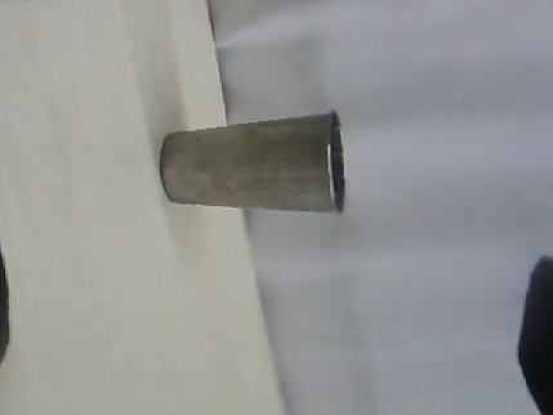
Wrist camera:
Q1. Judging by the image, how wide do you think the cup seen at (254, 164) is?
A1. 7.2 centimetres

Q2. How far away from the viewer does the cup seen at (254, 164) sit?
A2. 50.6 centimetres

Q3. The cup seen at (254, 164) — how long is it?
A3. 16.2 centimetres

